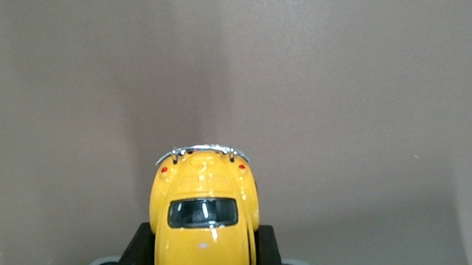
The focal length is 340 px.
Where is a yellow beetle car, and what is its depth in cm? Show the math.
Pixel: (204, 207)
Edges: (156, 236), (254, 236)
Span in pixels = 254 - 156 = 98 px
Physical span ≈ 3.9 cm
Distance = focal length × physical span / span in pixels = 340 × 3.9 / 98 = 13.5 cm
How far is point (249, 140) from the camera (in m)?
0.240
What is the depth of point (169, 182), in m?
0.140
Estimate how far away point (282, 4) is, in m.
0.235
